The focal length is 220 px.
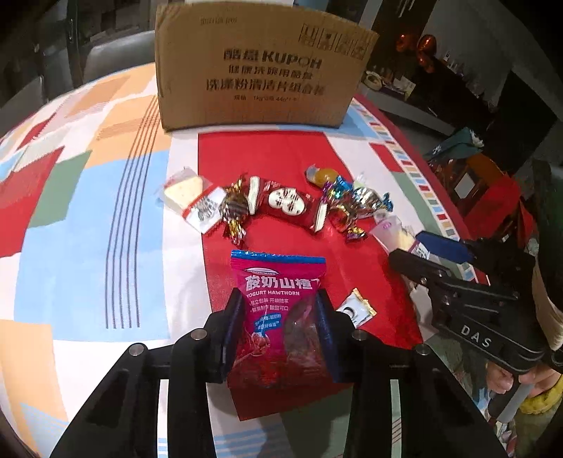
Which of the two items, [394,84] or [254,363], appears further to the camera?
[394,84]

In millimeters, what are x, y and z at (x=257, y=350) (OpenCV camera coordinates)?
(-10, 50, 89)

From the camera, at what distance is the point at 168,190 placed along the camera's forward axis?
0.150 m

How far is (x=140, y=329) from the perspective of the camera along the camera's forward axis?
109mm

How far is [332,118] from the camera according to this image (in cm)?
24.7

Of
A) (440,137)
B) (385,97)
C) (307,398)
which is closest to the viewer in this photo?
(307,398)

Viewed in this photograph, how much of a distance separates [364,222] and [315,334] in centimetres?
12.4

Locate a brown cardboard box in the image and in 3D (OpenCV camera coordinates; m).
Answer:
[260, 67], at (-0.018, -0.171, 0.165)

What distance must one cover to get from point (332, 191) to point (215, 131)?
0.484ft

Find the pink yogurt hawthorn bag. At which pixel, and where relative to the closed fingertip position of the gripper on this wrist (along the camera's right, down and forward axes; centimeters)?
(278,282), offset (0.0, -1.3, -2.2)

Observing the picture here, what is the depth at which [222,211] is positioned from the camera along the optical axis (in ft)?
0.497

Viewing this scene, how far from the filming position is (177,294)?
0.127 meters

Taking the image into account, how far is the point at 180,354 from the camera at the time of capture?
0.061m

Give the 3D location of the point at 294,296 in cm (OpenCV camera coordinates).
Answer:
(0.8, 2.8, 10.5)

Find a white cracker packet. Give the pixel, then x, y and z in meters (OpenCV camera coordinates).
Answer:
(187,194), at (-0.071, -0.035, 0.154)

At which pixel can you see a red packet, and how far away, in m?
[285, 204], 0.158 m

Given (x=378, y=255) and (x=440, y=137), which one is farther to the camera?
(x=440, y=137)

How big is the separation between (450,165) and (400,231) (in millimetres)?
413

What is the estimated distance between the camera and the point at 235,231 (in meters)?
0.147

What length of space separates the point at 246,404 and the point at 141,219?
0.152 meters

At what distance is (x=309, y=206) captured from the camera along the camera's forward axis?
163 millimetres
